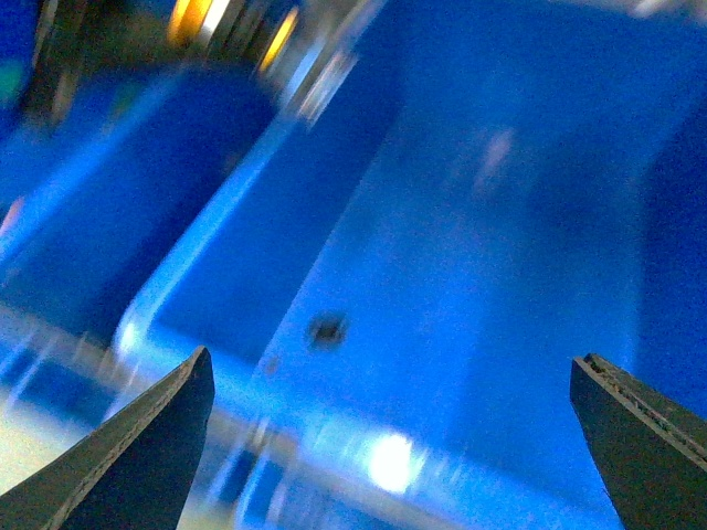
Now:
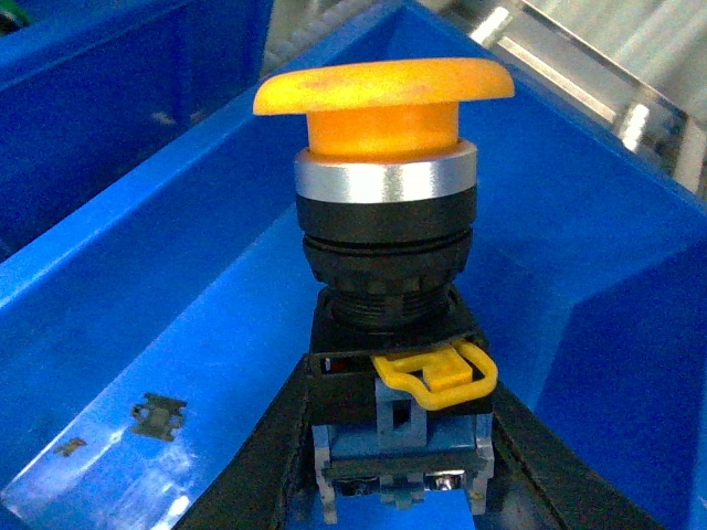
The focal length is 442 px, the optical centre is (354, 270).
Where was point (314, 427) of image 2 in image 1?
on the gripper
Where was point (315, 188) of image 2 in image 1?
moved
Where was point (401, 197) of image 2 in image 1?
out of view
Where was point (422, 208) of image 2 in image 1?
moved
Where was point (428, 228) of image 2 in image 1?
moved
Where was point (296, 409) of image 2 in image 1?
on the gripper
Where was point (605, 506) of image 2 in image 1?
on the gripper
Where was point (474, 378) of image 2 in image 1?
on the gripper
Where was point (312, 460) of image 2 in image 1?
on the gripper
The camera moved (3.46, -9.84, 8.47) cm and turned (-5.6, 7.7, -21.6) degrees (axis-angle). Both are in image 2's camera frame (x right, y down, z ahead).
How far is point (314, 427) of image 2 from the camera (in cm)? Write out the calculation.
Same point in image 1: it moves with the camera, so can't triangulate
Estimated depth ≈ 7.3 cm
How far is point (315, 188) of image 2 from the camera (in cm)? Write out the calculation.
Same point in image 1: it moved, so can't triangulate
Estimated depth ≈ 6.8 cm
